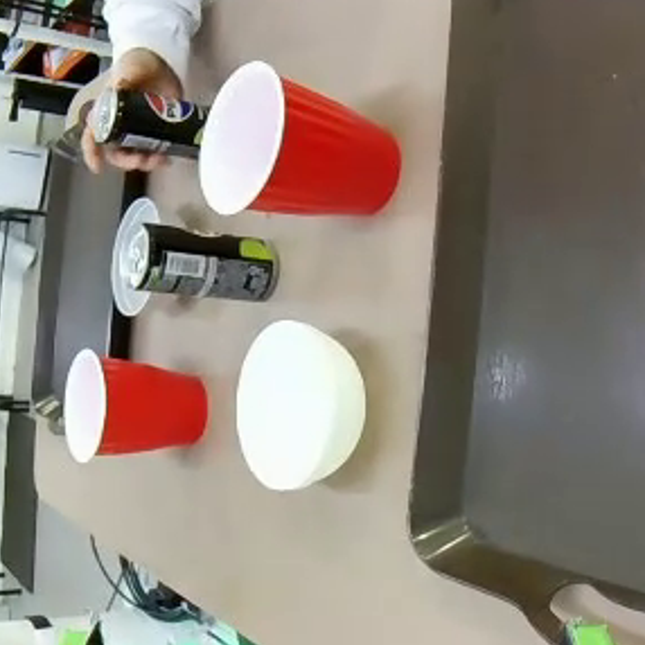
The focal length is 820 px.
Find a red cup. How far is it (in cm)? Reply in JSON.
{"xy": [283, 149], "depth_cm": 45.5}
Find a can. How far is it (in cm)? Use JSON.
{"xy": [127, 118], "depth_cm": 64.7}
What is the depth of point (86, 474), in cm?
96.6
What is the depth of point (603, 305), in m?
0.39
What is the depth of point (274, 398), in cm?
55.6
